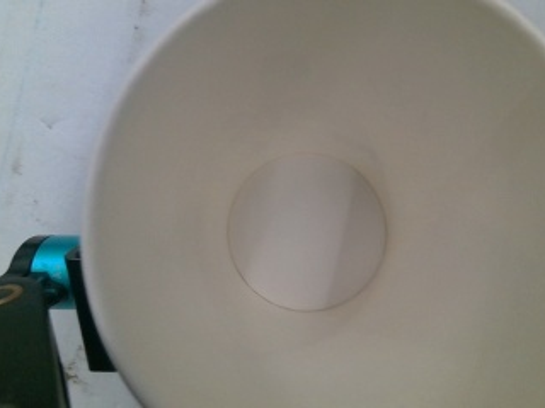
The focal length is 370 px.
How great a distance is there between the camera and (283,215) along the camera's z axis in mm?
111

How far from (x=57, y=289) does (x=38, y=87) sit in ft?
0.33

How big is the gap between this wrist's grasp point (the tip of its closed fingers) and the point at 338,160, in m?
0.02

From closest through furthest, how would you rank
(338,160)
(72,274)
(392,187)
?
(72,274) < (392,187) < (338,160)

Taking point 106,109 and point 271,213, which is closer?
point 271,213

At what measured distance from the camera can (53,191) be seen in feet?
0.43

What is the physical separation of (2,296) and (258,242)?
2.49 inches

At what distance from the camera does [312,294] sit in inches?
4.17

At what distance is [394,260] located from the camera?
99 mm

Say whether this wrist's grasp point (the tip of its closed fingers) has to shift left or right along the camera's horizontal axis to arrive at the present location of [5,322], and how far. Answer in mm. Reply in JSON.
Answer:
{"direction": "left", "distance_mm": 53}

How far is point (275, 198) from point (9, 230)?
9.6cm

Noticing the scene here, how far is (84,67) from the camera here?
0.14 meters

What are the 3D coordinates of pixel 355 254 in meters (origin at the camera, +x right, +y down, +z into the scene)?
(0.028, 0.017, 0.124)

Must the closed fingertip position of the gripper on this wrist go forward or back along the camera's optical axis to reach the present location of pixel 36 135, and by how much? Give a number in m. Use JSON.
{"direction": "forward", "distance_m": 0.020}

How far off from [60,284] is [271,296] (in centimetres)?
5.5

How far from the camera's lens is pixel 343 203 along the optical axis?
0.13m

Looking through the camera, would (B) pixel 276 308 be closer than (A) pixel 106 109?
Yes

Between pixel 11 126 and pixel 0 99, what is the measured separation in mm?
11

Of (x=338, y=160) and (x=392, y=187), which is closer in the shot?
(x=392, y=187)

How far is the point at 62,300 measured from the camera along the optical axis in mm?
69

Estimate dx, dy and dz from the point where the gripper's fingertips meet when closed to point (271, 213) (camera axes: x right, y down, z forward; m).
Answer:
(-0.011, -0.004, -0.002)

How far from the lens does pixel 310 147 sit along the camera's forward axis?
10.4cm

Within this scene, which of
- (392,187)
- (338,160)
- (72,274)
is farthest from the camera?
(338,160)

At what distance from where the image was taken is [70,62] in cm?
13.6

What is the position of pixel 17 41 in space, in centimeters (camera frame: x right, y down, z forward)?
(-9.6, -6.1, 13.7)

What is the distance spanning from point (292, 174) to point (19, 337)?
7.7cm

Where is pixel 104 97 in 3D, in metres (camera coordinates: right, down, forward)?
(-0.061, -0.039, 0.134)
